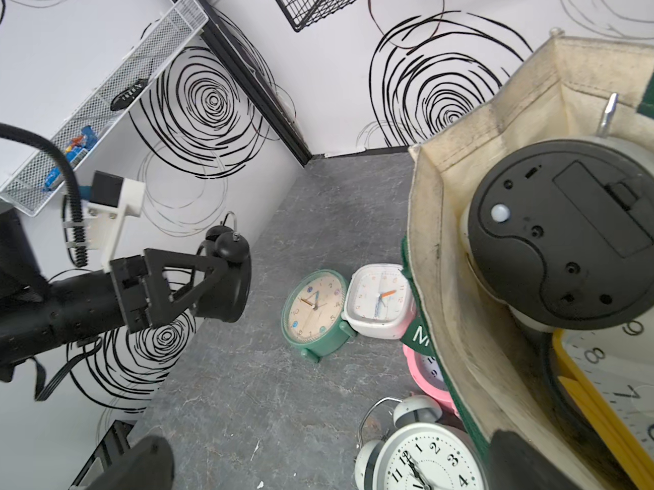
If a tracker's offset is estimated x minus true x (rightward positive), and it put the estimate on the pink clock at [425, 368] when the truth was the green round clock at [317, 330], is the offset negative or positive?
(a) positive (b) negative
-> a
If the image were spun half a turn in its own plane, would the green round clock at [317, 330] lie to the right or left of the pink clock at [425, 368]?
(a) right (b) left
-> a
